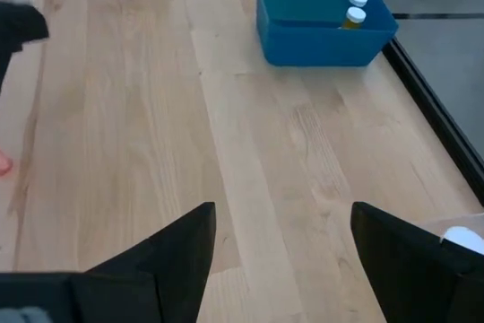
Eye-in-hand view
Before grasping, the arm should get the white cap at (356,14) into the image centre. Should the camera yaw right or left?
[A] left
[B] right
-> [B]
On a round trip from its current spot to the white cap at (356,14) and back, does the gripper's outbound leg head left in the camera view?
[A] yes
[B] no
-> [B]
